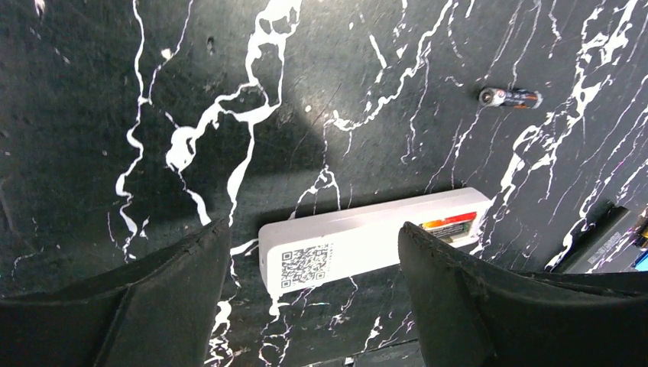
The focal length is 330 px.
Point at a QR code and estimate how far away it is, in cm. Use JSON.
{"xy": [304, 263], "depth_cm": 17.2}
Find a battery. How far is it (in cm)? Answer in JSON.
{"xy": [496, 97], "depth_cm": 18.0}
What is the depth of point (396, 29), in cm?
14.8
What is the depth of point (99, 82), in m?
0.116
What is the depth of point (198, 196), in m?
0.153
